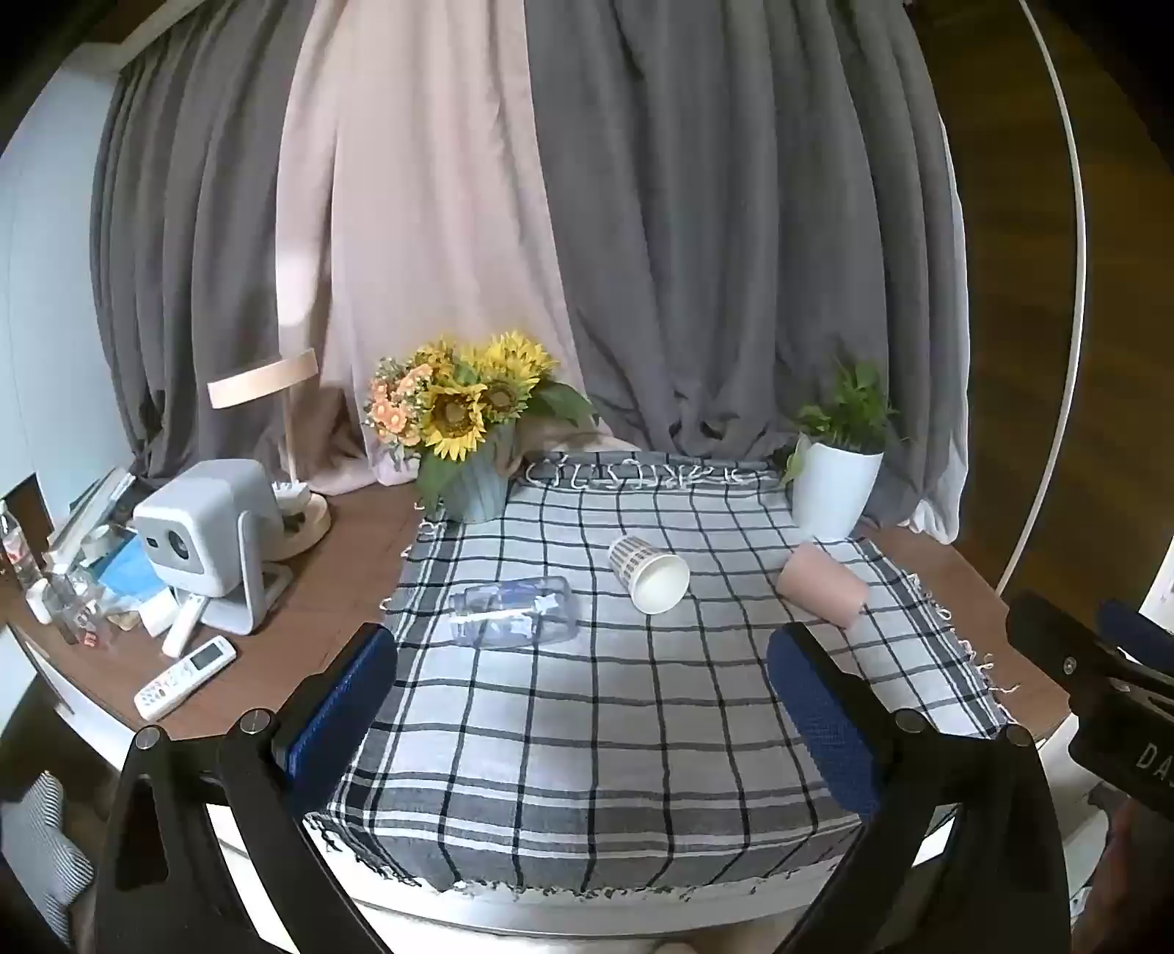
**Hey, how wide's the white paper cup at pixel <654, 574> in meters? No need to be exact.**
0.07 meters

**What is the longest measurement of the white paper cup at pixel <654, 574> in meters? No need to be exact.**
0.10 meters

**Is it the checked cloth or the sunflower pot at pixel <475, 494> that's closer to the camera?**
The checked cloth

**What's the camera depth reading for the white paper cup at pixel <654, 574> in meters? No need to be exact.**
0.49 meters

